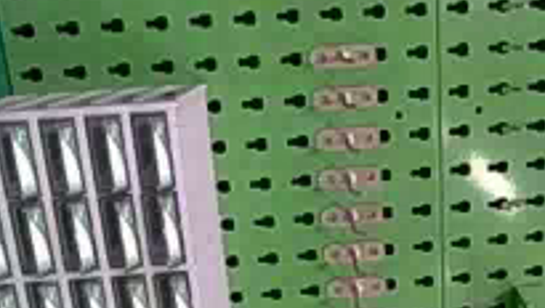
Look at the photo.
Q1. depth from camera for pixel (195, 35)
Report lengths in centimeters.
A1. 67.6 centimeters

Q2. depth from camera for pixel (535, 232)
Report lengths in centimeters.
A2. 71.0 centimeters

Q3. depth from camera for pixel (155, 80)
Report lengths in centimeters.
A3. 69.2 centimeters

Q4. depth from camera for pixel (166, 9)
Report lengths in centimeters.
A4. 67.1 centimeters

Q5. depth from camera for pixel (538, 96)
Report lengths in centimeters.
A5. 66.1 centimeters

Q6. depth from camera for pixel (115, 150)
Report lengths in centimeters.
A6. 55.2 centimeters

